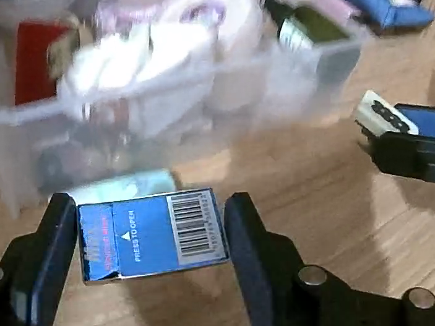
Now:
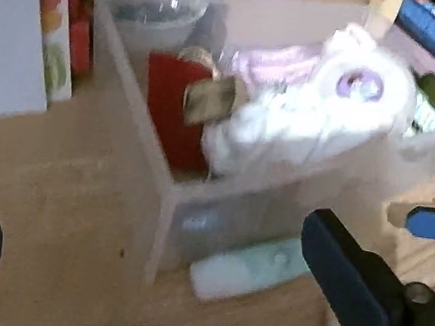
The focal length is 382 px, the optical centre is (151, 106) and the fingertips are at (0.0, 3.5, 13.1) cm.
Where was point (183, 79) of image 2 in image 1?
[48, 40]
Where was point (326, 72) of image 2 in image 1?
[173, 10]
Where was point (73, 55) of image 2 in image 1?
out of view
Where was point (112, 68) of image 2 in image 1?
out of view
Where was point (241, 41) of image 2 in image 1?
[123, 2]
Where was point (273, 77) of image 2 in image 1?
[128, 24]
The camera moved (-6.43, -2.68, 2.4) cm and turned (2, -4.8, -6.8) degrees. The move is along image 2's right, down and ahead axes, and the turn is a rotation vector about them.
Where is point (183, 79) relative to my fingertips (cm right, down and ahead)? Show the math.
Match in image 1: (48, 40)
Lens distortion: small
Corrected for the turn = (48, 40) rotated by (-2, 4.8, 6.8) degrees = (90, 45)
Parallax in x = 90 − 183 = -93 px
Pixels from centre = 90 − 151 = -61 px
Depth = (focal length × move right − pixels from centre × move ahead) ÷ parallax = (382 × (-6.43) − (-61) × 2.4) ÷ (-93) = (-2456.26 − (-146.4)) ÷ (-93) = -2309.86 ÷ (-93) = 24.8 cm
Right of the camera = (x − centre x) × depth ÷ focal length = (183 − 151) × 24.8 ÷ 382 = 2.1 cm
Down from the camera = (y − centre y) × depth ÷ focal length = (79 − 106) × 24.8 ÷ 382 = -1.8 cm
From the fingertips = (right, down, depth) − fingertips = (2.1, -1.8, 24.8) − (0.0, 3.5, 13.1) = (2.1, -5.3, 11.7) cm
Between the fingers? no
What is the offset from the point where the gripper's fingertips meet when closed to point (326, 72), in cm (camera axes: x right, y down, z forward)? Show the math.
Match in image 1: (173, 10)
Lens distortion: too large to triangulate
Depth ≈ 20.7 cm
Right of the camera ≈ 10.3 cm
Down from the camera ≈ -2.0 cm
From the fingertips = (right, down, depth) − fingertips = (10.3, -2.0, 20.7) − (0.0, 3.5, 13.1) = (10.3, -5.5, 7.6) cm
Between the fingers? no
